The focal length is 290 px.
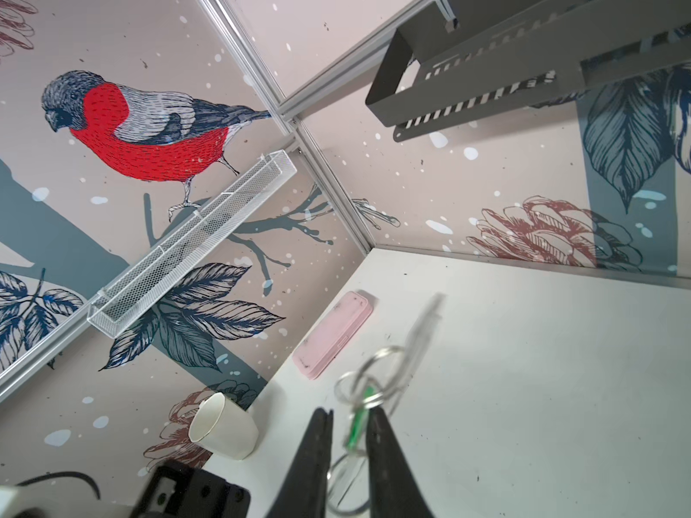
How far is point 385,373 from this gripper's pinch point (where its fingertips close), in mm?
468

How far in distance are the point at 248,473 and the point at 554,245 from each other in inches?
26.68

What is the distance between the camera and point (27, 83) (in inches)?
18.64

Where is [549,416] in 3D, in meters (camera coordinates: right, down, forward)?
(0.253, 0.181, 0.361)

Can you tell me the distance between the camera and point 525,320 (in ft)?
1.506

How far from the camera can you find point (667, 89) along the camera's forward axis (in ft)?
0.987

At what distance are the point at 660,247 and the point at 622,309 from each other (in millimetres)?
97

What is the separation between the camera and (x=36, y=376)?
520mm

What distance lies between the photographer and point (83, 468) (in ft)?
1.876

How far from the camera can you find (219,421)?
20.98 inches

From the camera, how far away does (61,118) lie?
1.643 feet

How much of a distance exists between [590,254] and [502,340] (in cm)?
19.7

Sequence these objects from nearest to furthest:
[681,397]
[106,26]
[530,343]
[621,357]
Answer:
[681,397], [621,357], [530,343], [106,26]

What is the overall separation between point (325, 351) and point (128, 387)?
40.8 centimetres

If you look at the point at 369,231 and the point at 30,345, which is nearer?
the point at 30,345

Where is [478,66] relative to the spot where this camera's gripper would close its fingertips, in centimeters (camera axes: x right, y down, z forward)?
(10.9, -19.8, 14.2)

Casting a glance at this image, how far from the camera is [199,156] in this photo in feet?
2.064

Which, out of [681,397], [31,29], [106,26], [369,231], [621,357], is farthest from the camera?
[369,231]

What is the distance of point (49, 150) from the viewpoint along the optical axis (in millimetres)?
497

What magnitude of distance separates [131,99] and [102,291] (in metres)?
0.339

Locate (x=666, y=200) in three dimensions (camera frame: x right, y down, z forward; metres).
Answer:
(0.404, -0.069, 0.363)

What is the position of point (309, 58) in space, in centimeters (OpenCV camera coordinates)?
(-7.1, -36.5, 56.6)

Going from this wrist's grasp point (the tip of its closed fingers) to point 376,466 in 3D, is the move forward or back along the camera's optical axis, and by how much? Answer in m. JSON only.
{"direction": "back", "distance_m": 0.026}

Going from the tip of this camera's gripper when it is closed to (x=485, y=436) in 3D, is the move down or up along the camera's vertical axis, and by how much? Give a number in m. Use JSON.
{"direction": "down", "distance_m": 0.167}

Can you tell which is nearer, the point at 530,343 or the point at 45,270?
the point at 530,343

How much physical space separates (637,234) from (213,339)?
0.803 m

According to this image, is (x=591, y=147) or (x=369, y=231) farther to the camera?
(x=369, y=231)
